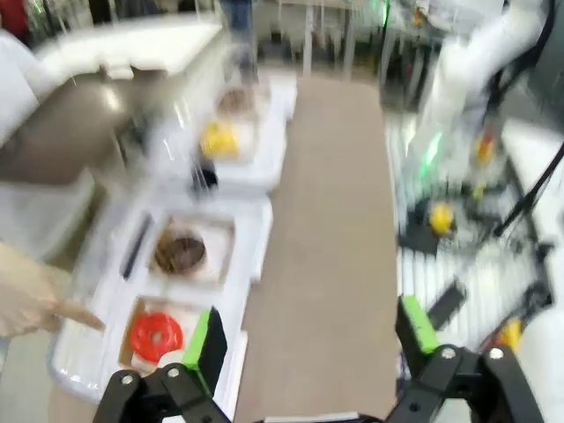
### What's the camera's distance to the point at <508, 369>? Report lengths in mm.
70

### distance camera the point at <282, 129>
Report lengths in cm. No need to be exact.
76

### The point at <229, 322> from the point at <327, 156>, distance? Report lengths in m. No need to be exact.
0.44

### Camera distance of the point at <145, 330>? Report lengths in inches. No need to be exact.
18

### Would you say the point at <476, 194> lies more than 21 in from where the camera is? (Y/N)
Y

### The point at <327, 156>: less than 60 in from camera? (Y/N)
Y

